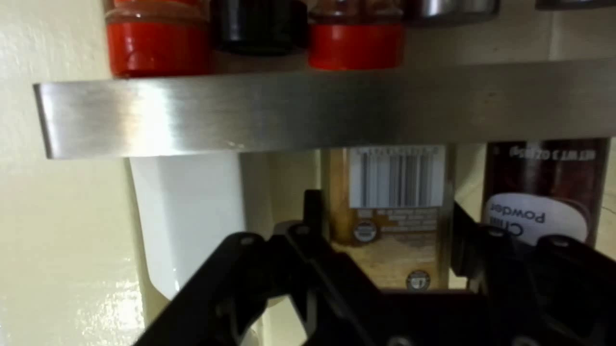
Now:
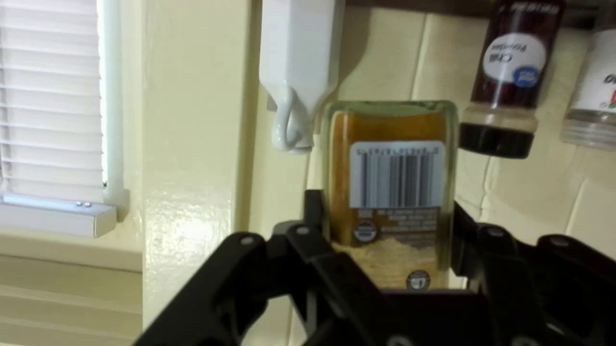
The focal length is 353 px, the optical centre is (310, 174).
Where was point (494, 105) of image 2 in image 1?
hidden
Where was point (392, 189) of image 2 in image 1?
moved
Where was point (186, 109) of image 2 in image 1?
[63, 312]
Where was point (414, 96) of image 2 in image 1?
hidden
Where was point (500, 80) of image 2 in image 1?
hidden
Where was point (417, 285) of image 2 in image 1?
moved
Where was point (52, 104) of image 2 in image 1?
out of view
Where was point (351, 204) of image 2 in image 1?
moved
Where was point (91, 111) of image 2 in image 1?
out of view
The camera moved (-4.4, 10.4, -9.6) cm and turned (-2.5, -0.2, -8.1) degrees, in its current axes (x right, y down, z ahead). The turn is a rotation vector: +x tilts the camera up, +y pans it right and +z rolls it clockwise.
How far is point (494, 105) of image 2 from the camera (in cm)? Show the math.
In image 1: hidden, so can't triangulate
Estimated depth ≈ 23.8 cm
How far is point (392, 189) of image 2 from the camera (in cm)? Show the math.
In image 1: it moved, so can't triangulate
Estimated depth ≈ 12.9 cm
